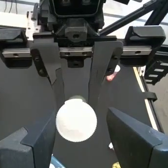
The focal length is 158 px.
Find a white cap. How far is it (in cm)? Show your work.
Position in the image: (76, 121)
Edge pixels: (62, 105), (89, 137)
Apparent span = √((89 − 62)² + (137 − 105)²) = 42 px
Real span ≈ 2.6 cm
Depth = focal length × real span / apparent span = 158 × 2.6 / 42 = 9.8 cm
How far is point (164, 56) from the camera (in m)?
0.68
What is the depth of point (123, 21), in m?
0.54
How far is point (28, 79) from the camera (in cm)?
51.3
